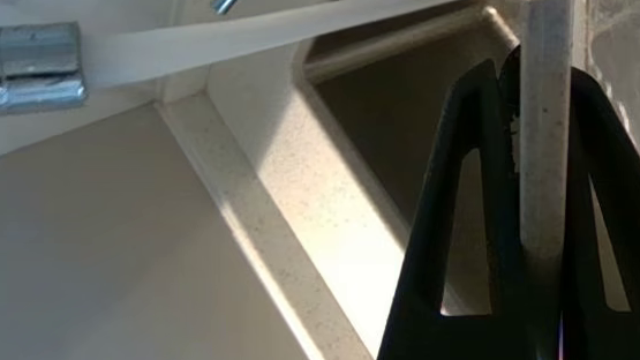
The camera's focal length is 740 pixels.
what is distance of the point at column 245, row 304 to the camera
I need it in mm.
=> 745 millimeters
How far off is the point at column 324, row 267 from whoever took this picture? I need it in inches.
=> 29.1 inches
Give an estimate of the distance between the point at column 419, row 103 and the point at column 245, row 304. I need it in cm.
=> 25.9 centimeters
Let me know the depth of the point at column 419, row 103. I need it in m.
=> 0.657 meters
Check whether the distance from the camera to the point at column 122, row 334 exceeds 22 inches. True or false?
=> true
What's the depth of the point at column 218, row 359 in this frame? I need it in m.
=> 0.719 meters
